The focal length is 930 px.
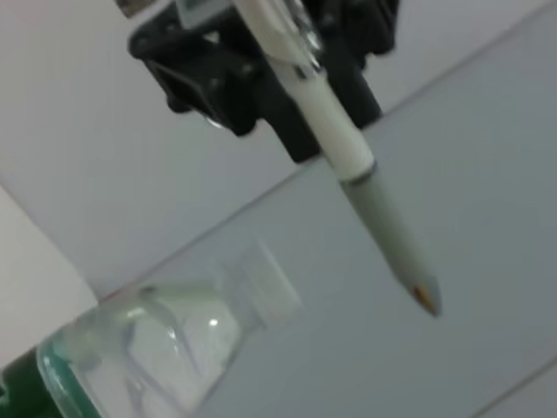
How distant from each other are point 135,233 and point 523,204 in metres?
0.384

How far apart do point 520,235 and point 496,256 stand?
0.026 meters

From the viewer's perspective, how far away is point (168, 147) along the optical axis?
89.1 centimetres

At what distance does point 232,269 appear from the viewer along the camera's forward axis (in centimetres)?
37.4

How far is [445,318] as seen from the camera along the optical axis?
69.0 centimetres

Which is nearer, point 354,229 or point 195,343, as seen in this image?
point 195,343

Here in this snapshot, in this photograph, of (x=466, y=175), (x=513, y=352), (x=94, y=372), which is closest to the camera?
(x=94, y=372)

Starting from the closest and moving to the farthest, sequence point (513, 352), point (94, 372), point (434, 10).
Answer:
1. point (94, 372)
2. point (513, 352)
3. point (434, 10)

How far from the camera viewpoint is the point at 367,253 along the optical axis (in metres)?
0.791

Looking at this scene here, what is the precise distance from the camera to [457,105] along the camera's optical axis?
88.6cm

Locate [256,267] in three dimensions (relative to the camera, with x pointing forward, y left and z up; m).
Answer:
(0.367, 0.008, -0.023)

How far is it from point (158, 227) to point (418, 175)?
26.5 centimetres

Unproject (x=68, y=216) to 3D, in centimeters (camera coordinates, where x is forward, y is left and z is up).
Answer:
(89.7, 19.7, -0.7)

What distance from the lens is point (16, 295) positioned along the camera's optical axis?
2.306 ft

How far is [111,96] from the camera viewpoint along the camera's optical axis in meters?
0.856

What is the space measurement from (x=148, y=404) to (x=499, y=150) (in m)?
0.522

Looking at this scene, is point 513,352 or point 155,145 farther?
point 155,145

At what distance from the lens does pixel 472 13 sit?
926 millimetres

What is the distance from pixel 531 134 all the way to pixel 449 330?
0.714 feet

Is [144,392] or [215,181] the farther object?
[215,181]

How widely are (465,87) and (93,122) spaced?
1.163 feet

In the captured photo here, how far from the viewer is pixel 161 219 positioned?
36.33 inches

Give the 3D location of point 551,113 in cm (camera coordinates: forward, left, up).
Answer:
(80.9, -24.0, 8.4)
